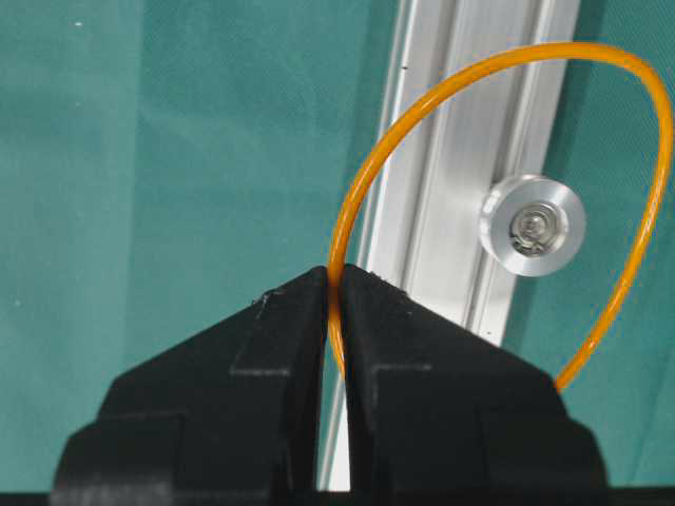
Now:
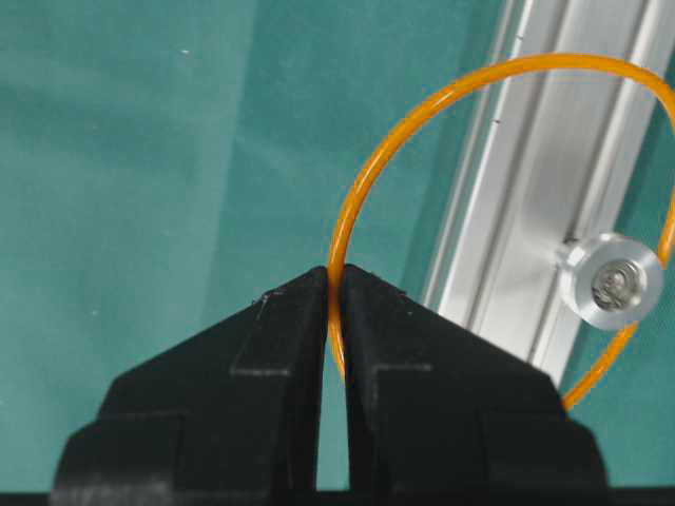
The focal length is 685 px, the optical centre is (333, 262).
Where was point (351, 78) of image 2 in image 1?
[255, 37]
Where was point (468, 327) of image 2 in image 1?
[400, 289]
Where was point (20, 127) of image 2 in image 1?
out of view
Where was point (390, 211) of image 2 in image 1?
[313, 174]
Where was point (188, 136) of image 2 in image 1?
[91, 112]
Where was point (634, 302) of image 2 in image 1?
[557, 244]
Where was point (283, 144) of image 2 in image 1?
[191, 113]
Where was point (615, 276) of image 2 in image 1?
[534, 219]
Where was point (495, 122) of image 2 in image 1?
[403, 69]
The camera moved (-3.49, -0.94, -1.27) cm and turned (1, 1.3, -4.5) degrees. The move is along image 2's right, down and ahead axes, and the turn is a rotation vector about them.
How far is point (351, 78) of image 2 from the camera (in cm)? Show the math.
Same point in image 1: (255, 37)
Lens distortion: small
With the camera's turn undone = (255, 37) rotated by (-1, -1.3, 4.5) degrees = (257, 44)
Parallax in x = 257 - 351 = -94 px
Pixels from centre = 257 - 333 = -76 px
Depth = (focal length * move right - pixels from centre * move ahead) / parallax = (685 * (-3.49) - (-76) * (-1.27)) / (-94) = (-2390.65 - 96.52) / (-94) = -2487.17 / (-94) = 26.5 cm
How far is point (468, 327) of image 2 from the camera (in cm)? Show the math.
Same point in image 1: (400, 289)
Lens distortion: small
With the camera's turn undone = (400, 289) rotated by (-1, -1.3, 4.5) degrees = (382, 305)
Parallax in x = 382 - 468 = -86 px
Pixels from centre = 382 - 333 = 49 px
Depth = (focal length * move right - pixels from centre * move ahead) / parallax = (685 * (-3.49) - 49 * (-1.27)) / (-86) = (-2390.65 - (-62.23)) / (-86) = -2328.42 / (-86) = 27.1 cm
